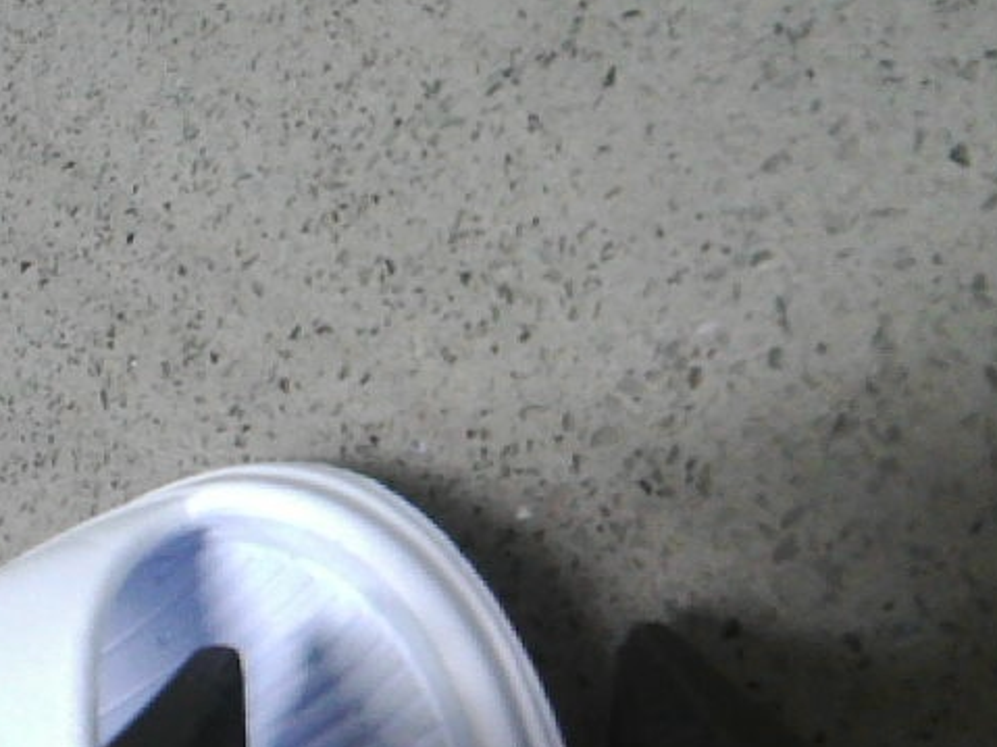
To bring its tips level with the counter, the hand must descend one inch.
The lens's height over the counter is five inches.
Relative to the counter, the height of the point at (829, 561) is zero inches.
